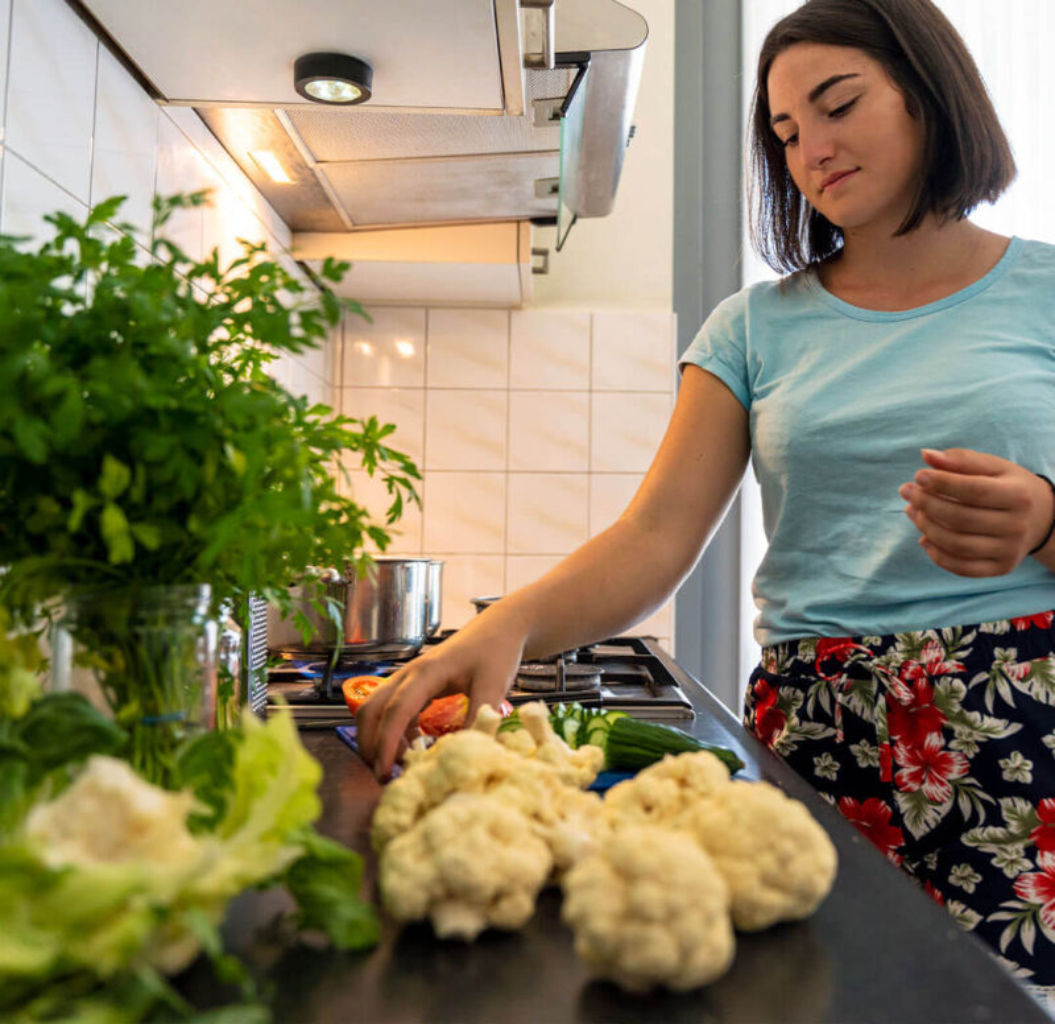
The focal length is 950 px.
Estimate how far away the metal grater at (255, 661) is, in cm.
95.2
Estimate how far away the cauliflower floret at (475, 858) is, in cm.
41.0
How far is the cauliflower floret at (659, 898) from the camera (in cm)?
35.4
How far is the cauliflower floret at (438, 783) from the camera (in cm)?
48.1
